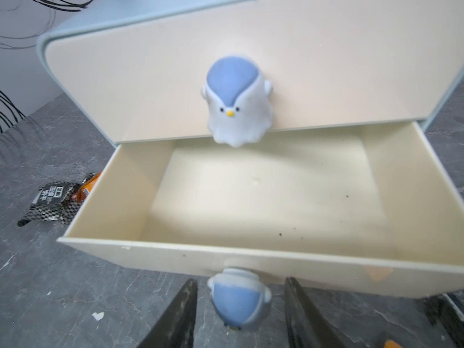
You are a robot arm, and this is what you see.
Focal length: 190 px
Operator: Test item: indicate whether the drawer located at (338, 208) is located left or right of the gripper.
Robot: Right.
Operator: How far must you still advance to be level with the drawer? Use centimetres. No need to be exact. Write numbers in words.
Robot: Four centimetres.
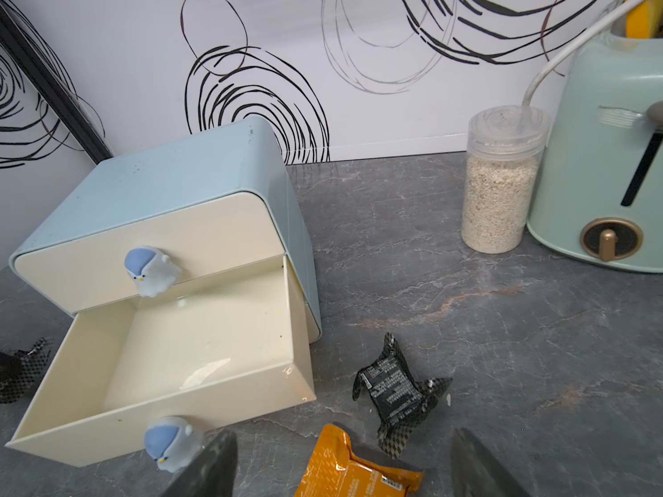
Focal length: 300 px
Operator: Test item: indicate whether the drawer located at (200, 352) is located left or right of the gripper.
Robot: Left.
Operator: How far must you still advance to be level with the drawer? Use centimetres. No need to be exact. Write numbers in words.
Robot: Twelve centimetres.
